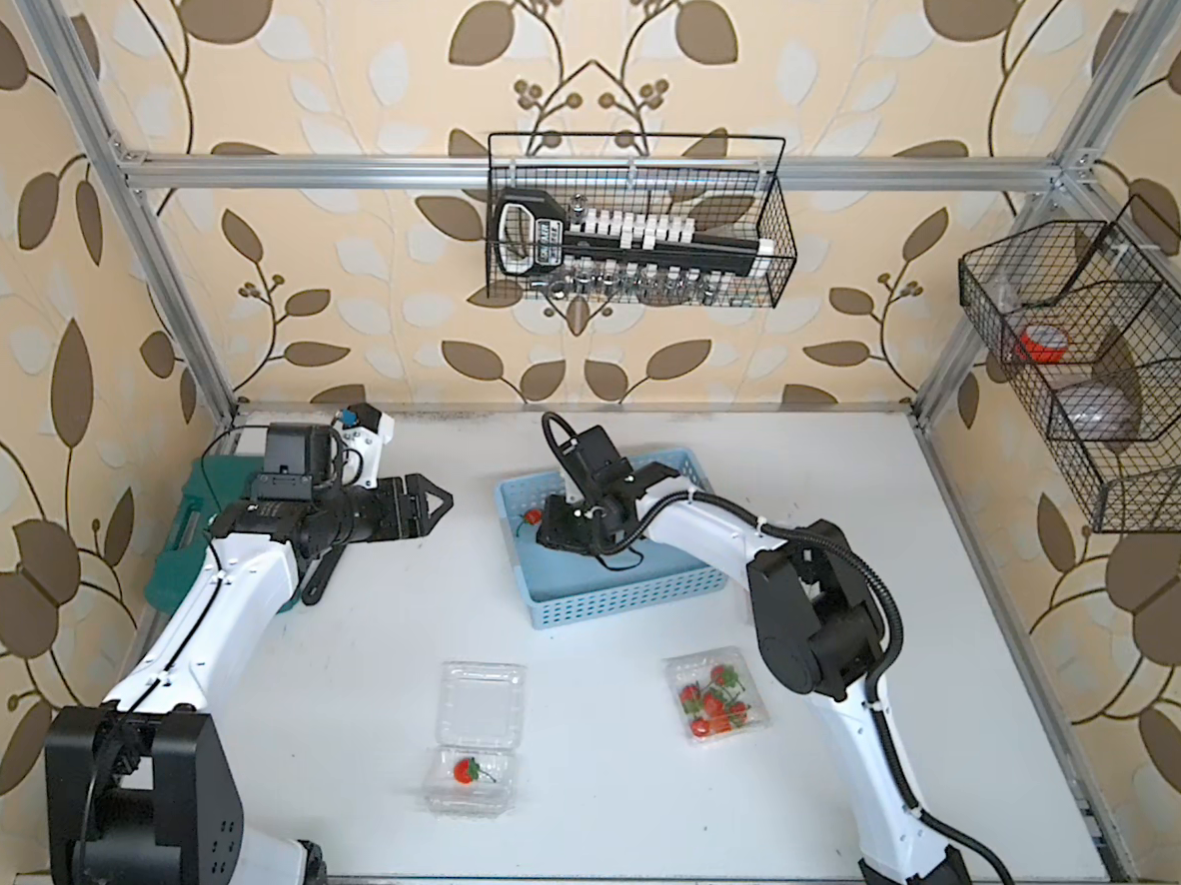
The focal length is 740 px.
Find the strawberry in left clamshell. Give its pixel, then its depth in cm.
(467, 770), 84.1 cm
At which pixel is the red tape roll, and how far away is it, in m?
(1026, 350), 0.837 m
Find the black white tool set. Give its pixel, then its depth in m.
(536, 235), 0.860 m
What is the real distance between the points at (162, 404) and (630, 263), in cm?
75.2
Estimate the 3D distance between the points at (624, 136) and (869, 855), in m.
0.837
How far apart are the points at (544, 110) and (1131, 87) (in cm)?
67.4
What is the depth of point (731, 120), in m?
0.909
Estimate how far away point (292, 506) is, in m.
0.630
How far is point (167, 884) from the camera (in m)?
0.437
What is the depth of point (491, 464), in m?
1.250
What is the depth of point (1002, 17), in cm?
81.7
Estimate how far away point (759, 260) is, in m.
0.852
